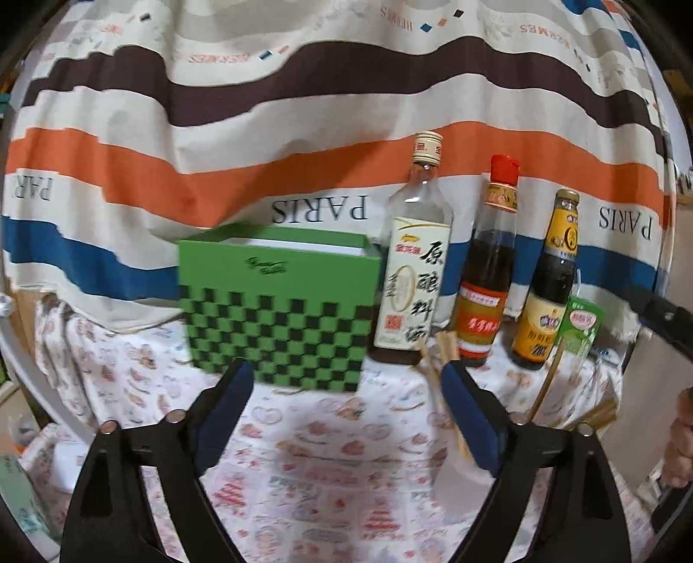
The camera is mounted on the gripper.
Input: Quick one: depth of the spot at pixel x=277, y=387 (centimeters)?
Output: From the lens, the spot at pixel x=277, y=387 is about 26.3 centimeters away.
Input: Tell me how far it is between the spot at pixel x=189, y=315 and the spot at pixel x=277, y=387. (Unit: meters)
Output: The distance from the spot at pixel x=189, y=315 to the spot at pixel x=277, y=387 is 0.118 meters.
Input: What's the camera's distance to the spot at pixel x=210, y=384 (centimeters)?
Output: From the lens, the spot at pixel x=210, y=384 is about 26.2 centimeters away.
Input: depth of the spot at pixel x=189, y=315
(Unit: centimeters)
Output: The range from the camera to the spot at pixel x=189, y=315 is 21.5 centimeters.
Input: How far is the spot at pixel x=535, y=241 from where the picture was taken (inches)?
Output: The spot at pixel x=535, y=241 lies at roughly 10.7 inches from the camera.
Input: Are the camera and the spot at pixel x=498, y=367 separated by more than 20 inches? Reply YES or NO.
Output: NO
